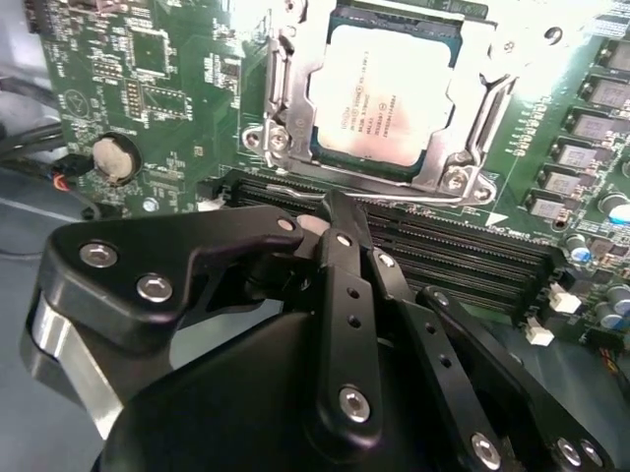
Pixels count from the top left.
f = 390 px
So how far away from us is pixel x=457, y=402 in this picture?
~7.5 cm.
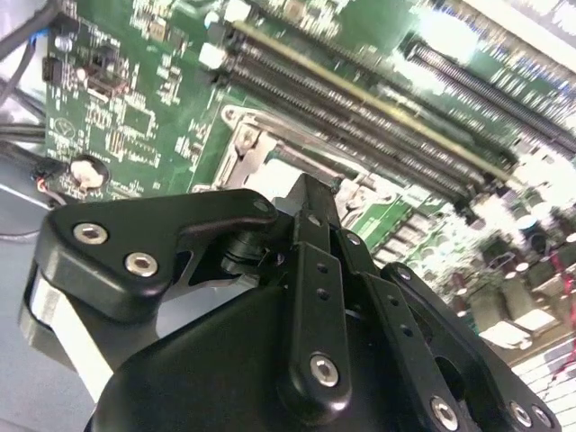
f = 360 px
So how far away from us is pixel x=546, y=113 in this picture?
~15.9 cm.
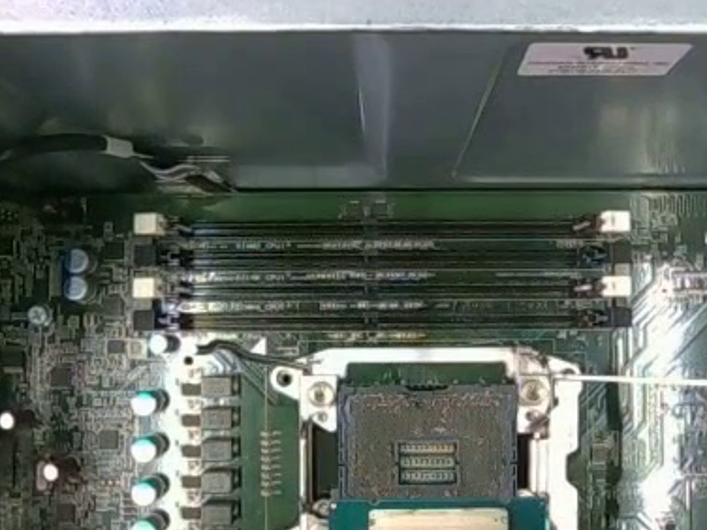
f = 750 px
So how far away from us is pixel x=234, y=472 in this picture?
~24.4 cm.
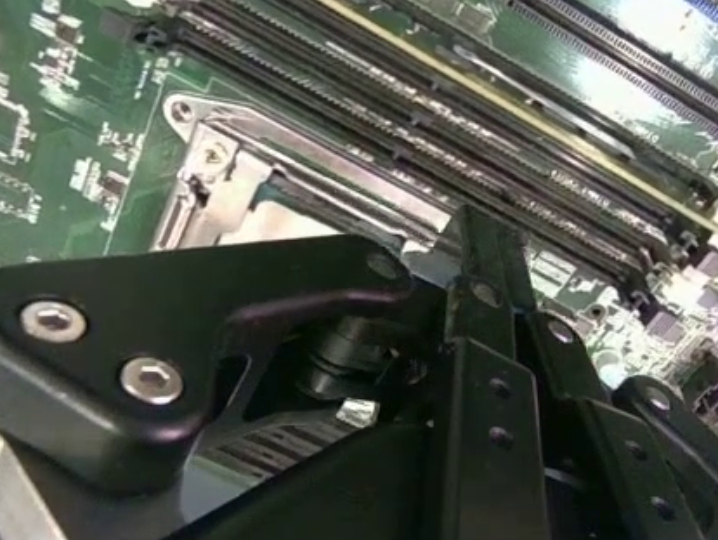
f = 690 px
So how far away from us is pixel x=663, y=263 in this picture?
~17.1 cm.
